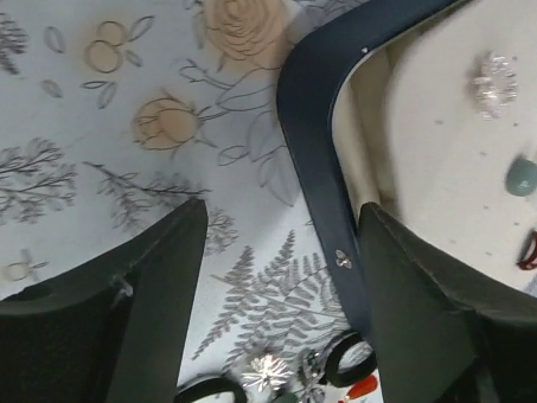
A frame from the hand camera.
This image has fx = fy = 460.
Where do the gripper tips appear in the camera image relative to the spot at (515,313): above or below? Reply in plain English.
The gripper tips appear above the spot at (515,313) in the camera image.
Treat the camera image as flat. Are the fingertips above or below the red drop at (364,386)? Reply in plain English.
In the camera image, the fingertips are above the red drop at (364,386).
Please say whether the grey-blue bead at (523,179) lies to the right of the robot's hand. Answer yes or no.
Yes.
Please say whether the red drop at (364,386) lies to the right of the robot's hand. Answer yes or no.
Yes.
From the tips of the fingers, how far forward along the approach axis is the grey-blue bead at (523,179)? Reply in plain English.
The fingertips would draw even with the grey-blue bead at (523,179) after a forward move of 23mm.
